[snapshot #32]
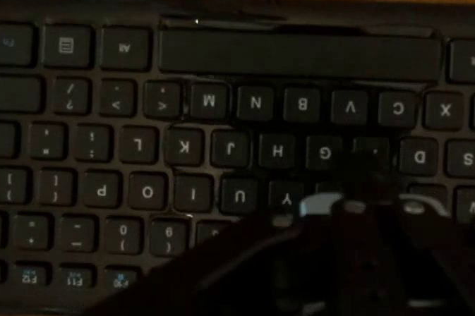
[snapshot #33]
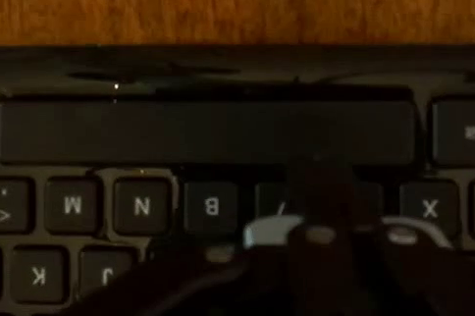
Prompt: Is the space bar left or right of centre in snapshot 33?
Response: left

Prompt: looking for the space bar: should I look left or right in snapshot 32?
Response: right

